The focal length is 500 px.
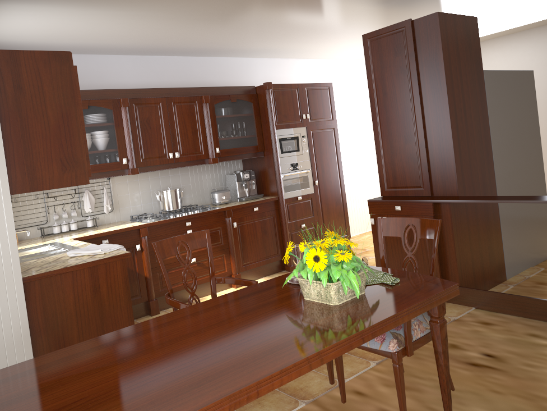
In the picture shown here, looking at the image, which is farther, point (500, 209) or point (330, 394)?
point (500, 209)

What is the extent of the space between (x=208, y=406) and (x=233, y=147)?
410 centimetres

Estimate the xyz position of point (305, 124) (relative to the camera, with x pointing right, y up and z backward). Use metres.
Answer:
(0.36, 0.92, -5.60)

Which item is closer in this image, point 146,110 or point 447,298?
point 447,298

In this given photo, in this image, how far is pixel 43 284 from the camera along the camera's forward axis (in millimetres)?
2756

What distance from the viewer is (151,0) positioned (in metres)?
3.32

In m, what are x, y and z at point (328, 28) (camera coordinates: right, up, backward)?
(0.55, 1.75, -4.79)

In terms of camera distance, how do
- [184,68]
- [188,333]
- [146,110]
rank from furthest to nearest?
[184,68] → [146,110] → [188,333]

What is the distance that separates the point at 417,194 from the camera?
401 centimetres

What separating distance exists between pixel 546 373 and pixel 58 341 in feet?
8.59

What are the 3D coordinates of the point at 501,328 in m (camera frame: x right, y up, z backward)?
(1.48, -0.79, -3.29)

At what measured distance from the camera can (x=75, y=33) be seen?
12.7 ft

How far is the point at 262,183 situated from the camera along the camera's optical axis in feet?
18.1

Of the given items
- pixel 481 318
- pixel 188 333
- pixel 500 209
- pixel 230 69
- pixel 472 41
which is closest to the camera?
pixel 188 333

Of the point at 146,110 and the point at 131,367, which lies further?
the point at 146,110

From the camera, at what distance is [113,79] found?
4.81 meters

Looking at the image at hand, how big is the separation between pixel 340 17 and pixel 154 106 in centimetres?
191

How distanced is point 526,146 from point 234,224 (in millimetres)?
2824

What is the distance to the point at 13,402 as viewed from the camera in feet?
4.40

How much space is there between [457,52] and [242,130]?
7.59 feet

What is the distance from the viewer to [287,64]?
6.18 metres

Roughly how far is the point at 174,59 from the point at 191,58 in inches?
8.5

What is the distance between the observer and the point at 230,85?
565 cm
